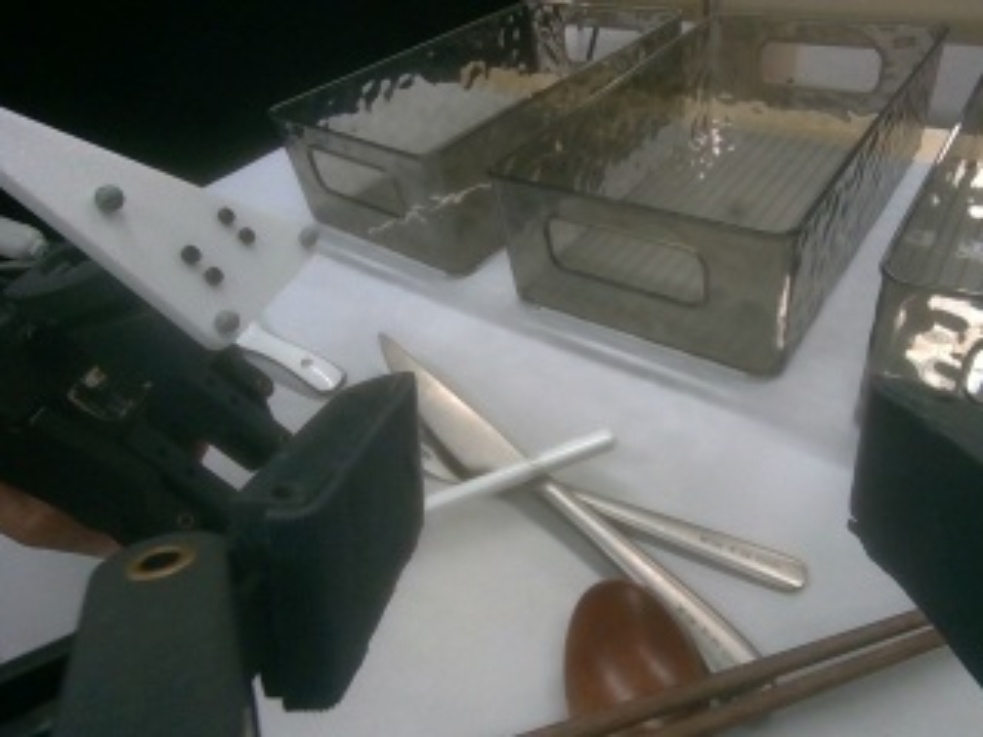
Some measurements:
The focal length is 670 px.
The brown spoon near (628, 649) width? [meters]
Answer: Close to 0.035 meters.
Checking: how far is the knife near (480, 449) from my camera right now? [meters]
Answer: 0.275 meters from the camera.
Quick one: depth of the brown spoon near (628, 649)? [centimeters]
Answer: Its depth is about 20.1 centimeters.
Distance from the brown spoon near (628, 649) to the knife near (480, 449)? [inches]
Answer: 4.2 inches
